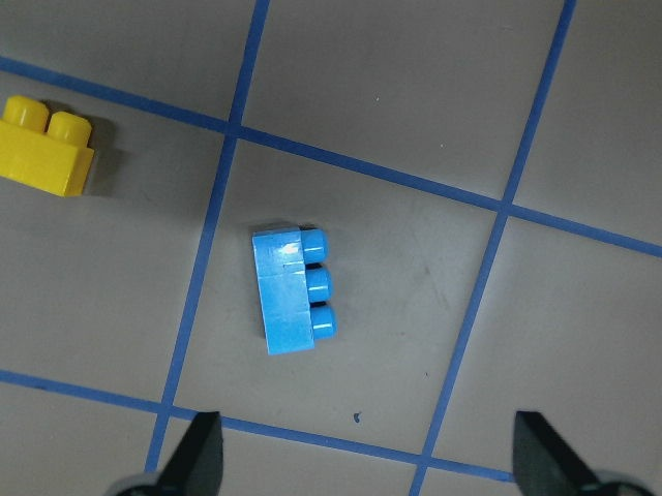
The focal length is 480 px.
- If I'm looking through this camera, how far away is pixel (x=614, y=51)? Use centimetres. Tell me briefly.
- Roughly 40.4 cm.
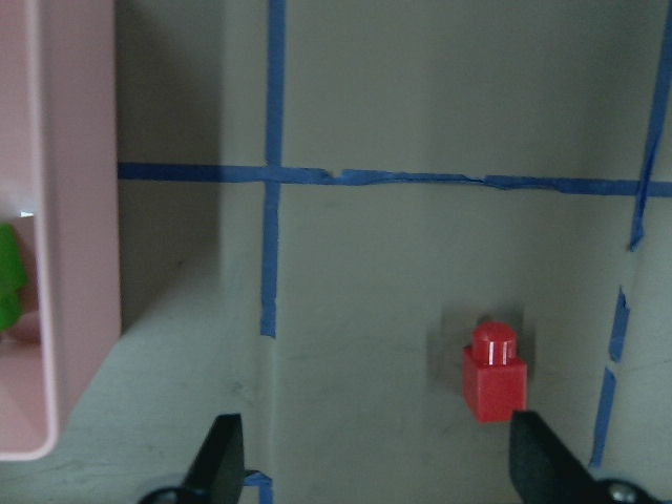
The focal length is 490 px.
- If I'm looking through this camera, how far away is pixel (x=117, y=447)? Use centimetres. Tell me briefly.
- Roughly 33.0 cm.
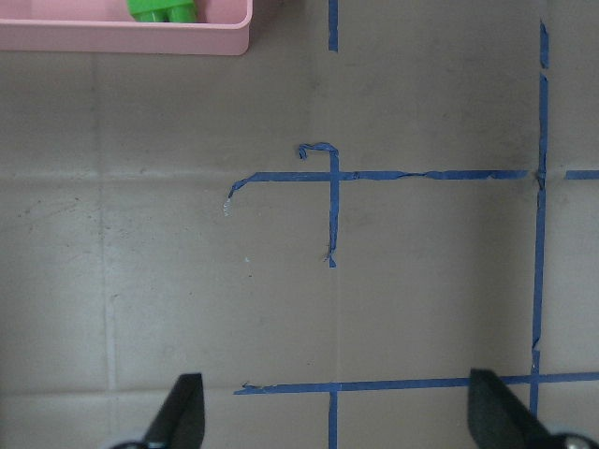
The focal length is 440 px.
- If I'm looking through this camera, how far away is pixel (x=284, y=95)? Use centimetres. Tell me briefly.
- Roughly 47.1 cm.
